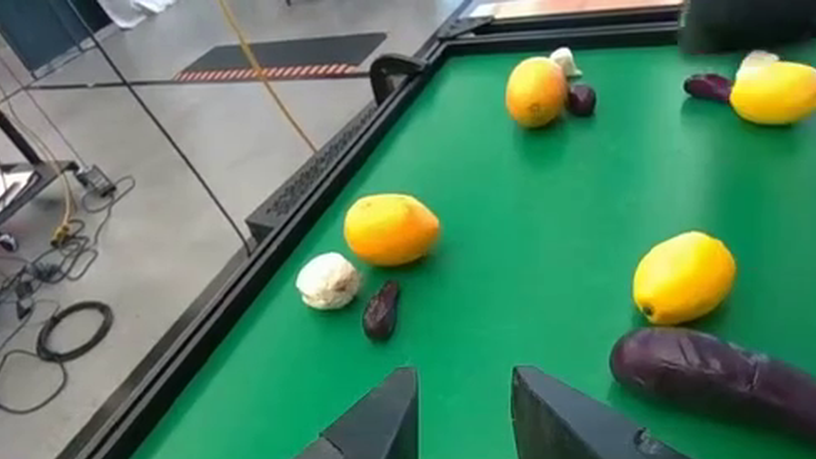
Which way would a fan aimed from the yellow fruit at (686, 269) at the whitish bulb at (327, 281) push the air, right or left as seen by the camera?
left

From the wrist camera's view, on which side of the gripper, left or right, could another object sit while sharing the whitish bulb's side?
left

